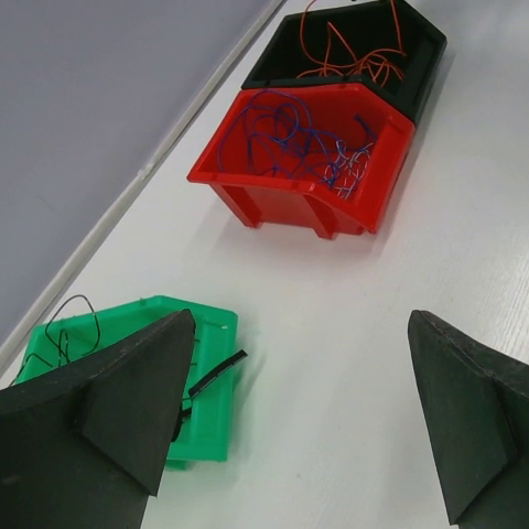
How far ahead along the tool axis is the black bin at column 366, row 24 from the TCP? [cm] 40.7cm.
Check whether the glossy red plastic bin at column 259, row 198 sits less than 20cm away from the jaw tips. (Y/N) N.
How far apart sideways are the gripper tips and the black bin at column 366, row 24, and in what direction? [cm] Right by 5.9cm.
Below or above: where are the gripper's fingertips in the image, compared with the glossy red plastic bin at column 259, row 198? Below.
